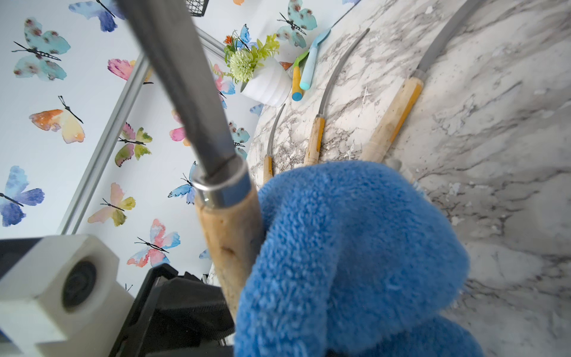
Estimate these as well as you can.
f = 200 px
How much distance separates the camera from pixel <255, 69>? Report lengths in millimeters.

498 millimeters, roughly.

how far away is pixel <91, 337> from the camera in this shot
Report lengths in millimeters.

Somewhere near 105 millimeters.

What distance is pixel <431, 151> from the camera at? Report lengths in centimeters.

About 19.4 centimeters from the camera.

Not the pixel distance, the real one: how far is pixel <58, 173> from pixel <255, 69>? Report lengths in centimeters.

Roughly 60.7 centimeters in a straight line.

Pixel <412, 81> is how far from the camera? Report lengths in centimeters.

Estimated at 21.7 centimeters.

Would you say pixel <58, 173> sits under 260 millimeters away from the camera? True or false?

False

